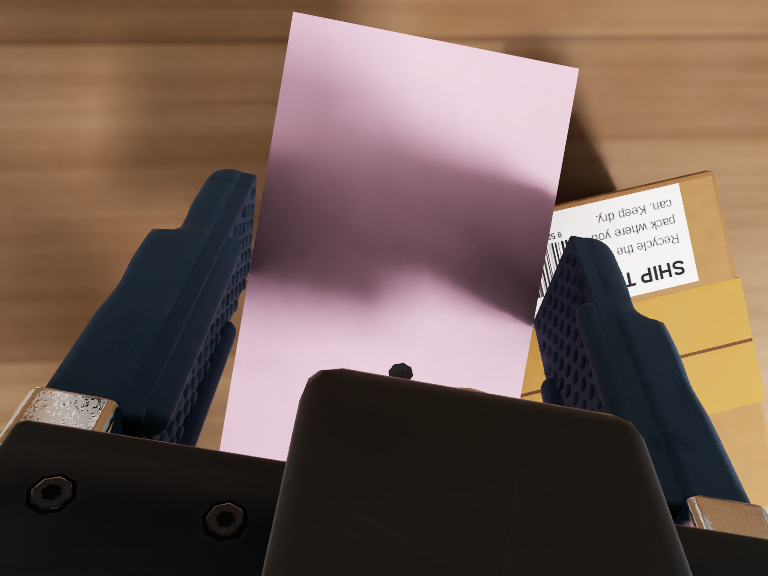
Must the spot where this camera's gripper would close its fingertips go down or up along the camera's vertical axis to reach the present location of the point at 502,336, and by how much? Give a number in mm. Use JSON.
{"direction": "down", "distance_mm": 22}

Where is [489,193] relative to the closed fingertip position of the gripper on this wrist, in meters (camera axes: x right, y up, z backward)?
(0.022, 0.016, -0.007)

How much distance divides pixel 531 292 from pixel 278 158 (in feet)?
0.243

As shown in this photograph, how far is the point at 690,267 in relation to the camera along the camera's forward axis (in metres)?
0.198

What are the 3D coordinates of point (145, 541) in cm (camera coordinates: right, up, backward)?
(-2.4, -2.5, -6.3)

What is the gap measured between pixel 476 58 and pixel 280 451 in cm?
11.3

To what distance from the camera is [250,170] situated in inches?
10.18

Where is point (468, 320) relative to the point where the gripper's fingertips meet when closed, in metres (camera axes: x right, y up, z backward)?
(0.017, -0.017, -0.008)

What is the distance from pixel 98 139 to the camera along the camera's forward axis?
0.255 metres

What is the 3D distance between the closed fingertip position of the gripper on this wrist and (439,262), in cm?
1.2

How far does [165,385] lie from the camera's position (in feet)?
0.304

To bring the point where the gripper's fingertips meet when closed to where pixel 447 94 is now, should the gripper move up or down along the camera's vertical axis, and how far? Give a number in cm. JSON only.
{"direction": "up", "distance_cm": 4.1}

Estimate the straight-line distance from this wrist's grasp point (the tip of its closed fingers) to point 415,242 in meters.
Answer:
0.008

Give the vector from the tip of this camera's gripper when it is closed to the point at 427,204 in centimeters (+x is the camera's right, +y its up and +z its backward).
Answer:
(0.6, 1.3, -0.6)

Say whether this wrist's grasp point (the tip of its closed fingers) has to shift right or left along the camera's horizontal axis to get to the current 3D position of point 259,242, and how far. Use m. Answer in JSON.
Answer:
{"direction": "left", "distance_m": 0.037}

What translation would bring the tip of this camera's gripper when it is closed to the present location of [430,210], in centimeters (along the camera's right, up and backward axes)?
(0.7, 1.1, -0.7)

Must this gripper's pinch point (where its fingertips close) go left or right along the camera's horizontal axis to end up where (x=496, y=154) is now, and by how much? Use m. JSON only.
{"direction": "right", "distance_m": 0.024}

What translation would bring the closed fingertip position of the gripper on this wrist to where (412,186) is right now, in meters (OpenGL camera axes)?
(0.002, 0.017, -0.006)

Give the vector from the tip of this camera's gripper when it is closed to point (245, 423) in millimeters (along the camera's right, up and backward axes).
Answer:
(-41, -44, -5)

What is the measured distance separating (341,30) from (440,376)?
0.092m
